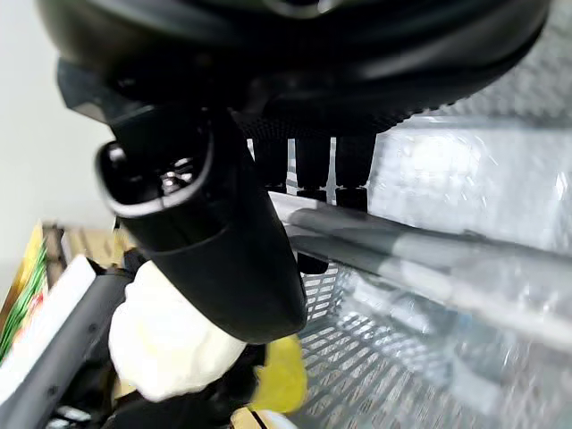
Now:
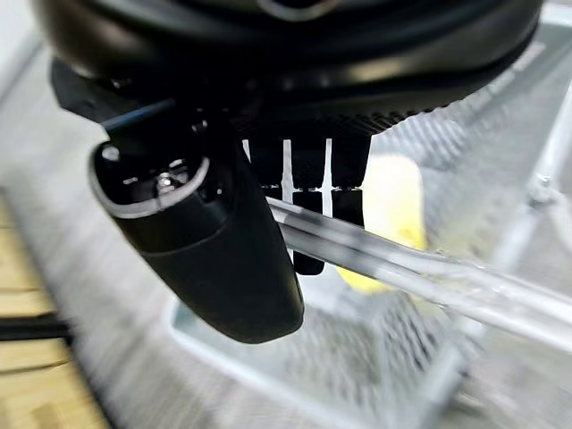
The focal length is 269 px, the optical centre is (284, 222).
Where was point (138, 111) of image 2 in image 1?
on the gripper
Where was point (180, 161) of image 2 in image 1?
on the gripper
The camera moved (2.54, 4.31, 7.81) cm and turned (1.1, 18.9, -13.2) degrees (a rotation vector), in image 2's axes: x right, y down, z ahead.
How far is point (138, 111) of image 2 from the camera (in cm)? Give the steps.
Same point in image 1: it moves with the camera, so can't triangulate
Estimated depth: about 5.2 cm
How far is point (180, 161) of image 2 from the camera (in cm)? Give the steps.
Same point in image 1: it moves with the camera, so can't triangulate
Estimated depth: about 5.5 cm
